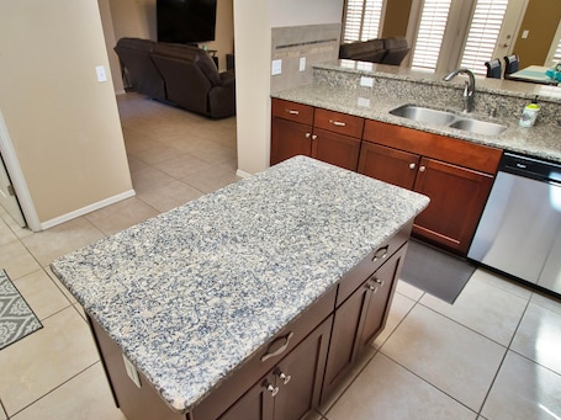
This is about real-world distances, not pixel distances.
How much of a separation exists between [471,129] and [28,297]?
3.08 metres

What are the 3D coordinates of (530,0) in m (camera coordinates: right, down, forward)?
(3.63, -3.06, 5.64)

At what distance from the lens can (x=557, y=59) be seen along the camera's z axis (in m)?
5.68

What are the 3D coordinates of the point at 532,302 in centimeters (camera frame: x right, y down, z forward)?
(146, 54, 224)

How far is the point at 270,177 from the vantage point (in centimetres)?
159

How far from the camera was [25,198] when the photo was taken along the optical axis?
2.49 metres

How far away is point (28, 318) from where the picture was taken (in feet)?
6.24

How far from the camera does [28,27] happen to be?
7.05 feet

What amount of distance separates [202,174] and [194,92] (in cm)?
210

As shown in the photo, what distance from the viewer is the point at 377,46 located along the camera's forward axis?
501cm

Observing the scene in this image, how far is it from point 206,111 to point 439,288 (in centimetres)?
408

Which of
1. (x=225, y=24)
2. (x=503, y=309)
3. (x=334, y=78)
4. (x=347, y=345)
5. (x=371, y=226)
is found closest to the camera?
(x=371, y=226)

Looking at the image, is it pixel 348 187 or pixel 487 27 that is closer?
pixel 348 187

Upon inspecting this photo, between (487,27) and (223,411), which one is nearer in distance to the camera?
(223,411)

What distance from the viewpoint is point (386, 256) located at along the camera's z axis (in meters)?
1.43

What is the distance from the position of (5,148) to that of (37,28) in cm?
81

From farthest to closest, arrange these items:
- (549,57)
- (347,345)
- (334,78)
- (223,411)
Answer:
(549,57) → (334,78) → (347,345) → (223,411)

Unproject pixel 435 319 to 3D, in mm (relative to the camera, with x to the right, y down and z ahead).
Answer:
(861, 617, 2092)

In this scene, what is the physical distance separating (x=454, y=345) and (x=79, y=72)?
2.94m

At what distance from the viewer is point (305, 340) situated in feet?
3.65

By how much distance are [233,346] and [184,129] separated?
4486 millimetres

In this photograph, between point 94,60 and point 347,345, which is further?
point 94,60

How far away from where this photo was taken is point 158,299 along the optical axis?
36.0 inches
